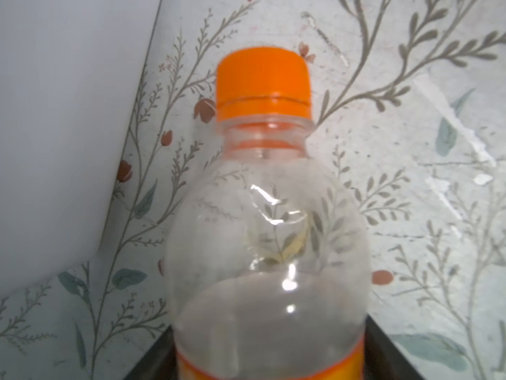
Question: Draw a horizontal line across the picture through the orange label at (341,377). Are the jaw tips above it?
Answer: Yes.

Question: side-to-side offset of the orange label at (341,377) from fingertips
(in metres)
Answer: 0.020 metres to the right, roughly.

